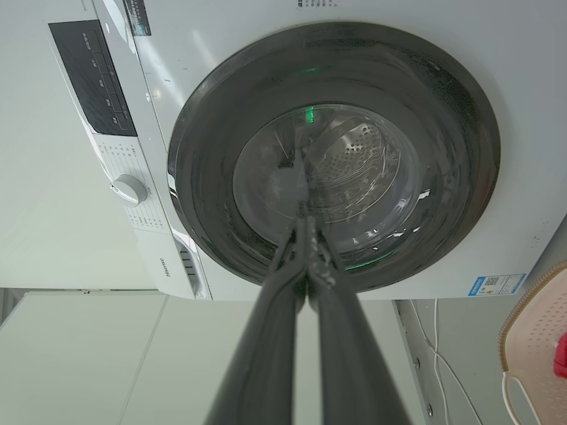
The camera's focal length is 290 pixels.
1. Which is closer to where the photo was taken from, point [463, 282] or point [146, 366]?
point [463, 282]
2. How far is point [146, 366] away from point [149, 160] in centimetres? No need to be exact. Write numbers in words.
one hundred centimetres
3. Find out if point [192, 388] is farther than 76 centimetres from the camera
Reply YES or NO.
YES
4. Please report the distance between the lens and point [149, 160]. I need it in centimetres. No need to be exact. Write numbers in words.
forty-seven centimetres
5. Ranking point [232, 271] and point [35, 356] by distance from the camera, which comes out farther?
point [35, 356]
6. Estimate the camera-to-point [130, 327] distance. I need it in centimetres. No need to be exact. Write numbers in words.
one hundred twenty-six centimetres
